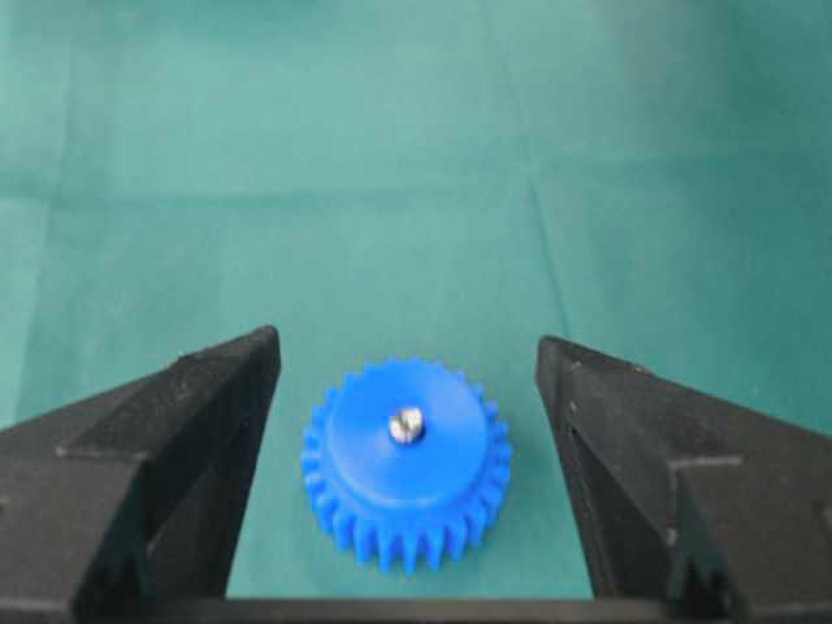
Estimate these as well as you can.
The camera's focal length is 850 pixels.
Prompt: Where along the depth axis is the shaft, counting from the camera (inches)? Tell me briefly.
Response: 12.0 inches from the camera.

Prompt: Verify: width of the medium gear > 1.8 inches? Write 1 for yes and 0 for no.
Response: 1

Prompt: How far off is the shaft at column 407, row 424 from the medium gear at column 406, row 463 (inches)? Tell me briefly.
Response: About 0.6 inches, straight-line.

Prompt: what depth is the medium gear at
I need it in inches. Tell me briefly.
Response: Somewhere near 11.8 inches.

